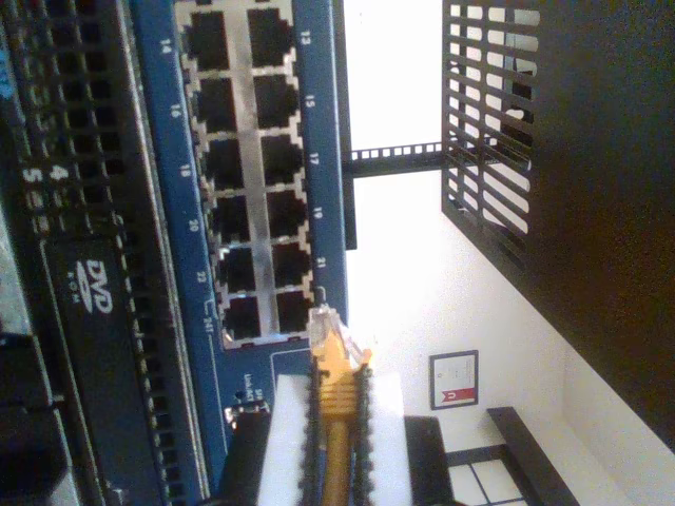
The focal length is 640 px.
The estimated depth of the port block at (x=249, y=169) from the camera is 6.2 inches.
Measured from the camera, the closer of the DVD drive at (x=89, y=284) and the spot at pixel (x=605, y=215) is the DVD drive at (x=89, y=284).
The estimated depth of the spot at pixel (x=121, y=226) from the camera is 5.7 inches.
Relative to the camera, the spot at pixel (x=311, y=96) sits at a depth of 6.0 inches.
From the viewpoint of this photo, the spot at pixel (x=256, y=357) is 6.9 inches away.
